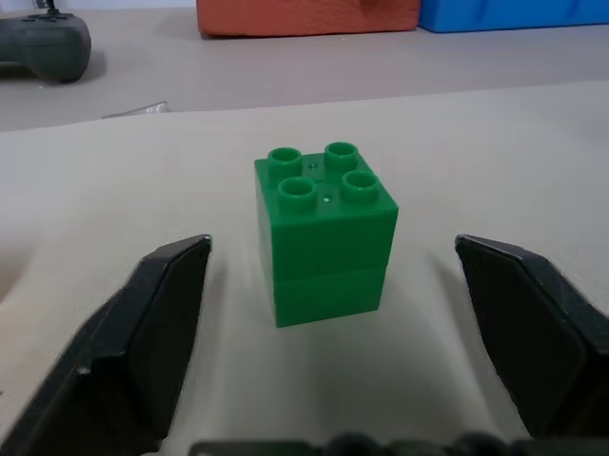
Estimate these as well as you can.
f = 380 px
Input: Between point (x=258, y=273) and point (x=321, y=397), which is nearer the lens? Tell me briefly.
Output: Point (x=321, y=397) is closest.
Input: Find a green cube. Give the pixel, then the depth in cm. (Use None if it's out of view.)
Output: (x=324, y=234), 9 cm
